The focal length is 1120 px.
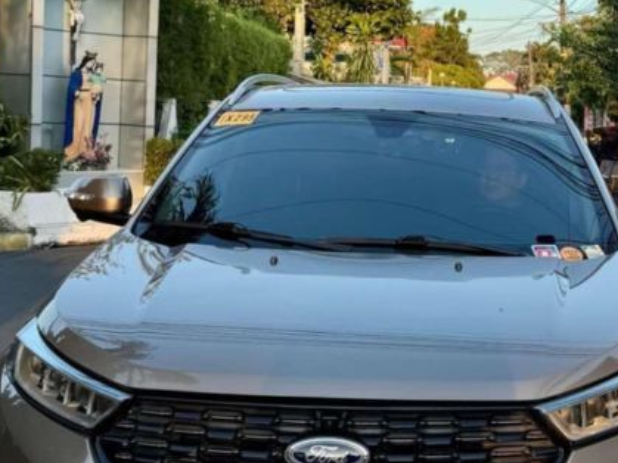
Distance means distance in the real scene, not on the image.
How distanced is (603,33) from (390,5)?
54.8 feet

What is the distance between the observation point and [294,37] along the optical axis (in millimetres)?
37007

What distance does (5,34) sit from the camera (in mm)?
15765

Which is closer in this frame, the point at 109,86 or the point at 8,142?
the point at 8,142

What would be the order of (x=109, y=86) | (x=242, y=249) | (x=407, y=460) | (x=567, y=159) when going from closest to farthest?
(x=407, y=460), (x=242, y=249), (x=567, y=159), (x=109, y=86)

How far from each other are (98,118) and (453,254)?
14651mm

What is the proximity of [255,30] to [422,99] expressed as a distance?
848 inches

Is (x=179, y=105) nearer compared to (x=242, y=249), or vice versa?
(x=242, y=249)

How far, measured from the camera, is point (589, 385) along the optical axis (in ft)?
8.05

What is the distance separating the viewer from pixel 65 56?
17618 mm

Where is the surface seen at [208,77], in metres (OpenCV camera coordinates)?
(-1.96, -3.02, 21.99)

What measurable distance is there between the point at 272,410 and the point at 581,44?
25.1m

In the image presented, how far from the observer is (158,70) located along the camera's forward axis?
20.3 meters

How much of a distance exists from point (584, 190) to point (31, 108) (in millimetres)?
13016

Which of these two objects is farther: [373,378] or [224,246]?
[224,246]

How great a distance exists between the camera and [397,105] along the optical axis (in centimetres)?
411

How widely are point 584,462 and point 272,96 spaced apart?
2323 mm

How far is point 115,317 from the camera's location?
8.93 feet

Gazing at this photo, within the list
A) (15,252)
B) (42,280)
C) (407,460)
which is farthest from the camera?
(15,252)

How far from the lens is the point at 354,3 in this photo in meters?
40.1

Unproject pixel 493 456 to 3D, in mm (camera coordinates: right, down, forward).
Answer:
(385, 468, 2364)

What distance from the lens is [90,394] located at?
8.25ft

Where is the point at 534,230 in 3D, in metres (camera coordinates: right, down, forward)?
(0.70, 0.00, 3.47)
